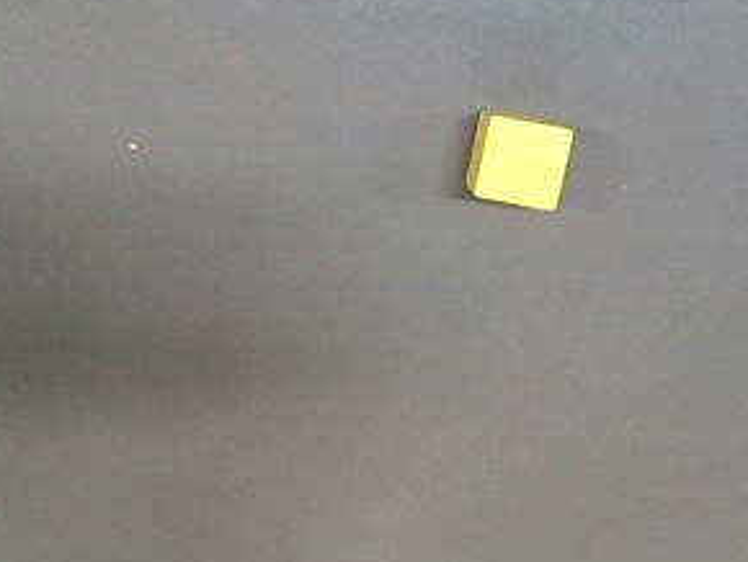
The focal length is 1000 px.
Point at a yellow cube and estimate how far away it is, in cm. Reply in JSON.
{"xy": [519, 166], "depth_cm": 58.5}
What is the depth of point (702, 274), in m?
0.64
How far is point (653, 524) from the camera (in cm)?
68.5
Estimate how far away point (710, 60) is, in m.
0.61
